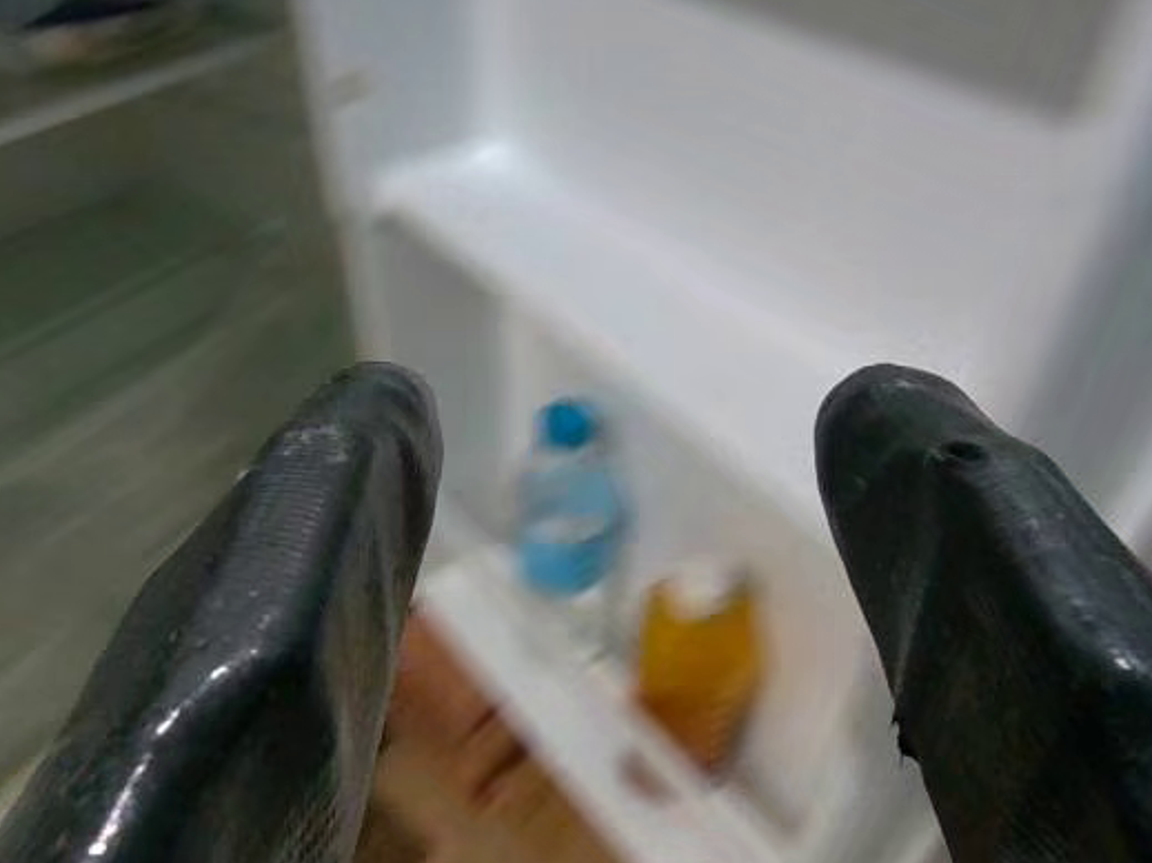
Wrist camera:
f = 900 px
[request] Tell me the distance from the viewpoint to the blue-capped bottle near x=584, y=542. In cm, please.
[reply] roughly 51.3 centimetres
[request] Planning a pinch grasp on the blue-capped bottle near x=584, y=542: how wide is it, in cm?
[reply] roughly 6.1 centimetres
